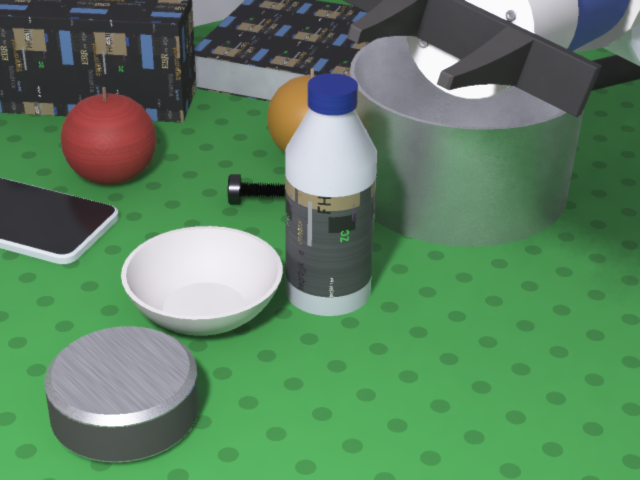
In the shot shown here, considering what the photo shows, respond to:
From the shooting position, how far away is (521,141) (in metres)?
0.786

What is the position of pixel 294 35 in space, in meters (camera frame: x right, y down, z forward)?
(-0.023, -0.182, 1.048)

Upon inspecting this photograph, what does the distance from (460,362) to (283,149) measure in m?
0.261

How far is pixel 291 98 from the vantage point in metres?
0.891

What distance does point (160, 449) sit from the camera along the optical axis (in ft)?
2.129

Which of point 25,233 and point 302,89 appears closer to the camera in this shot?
point 25,233

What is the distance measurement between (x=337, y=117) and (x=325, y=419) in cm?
17.8

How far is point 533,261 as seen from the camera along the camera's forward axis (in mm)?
817

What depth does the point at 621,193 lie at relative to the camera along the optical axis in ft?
2.931

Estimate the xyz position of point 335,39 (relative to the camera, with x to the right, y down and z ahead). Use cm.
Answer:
(1.4, -17.7, 104.2)

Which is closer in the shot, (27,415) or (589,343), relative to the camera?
(27,415)

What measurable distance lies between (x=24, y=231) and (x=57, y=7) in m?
0.222

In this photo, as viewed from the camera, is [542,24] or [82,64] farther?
[82,64]

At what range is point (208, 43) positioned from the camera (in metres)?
1.031

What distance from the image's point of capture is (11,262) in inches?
31.76

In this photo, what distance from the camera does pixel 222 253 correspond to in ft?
2.583

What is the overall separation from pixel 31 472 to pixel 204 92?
462 millimetres
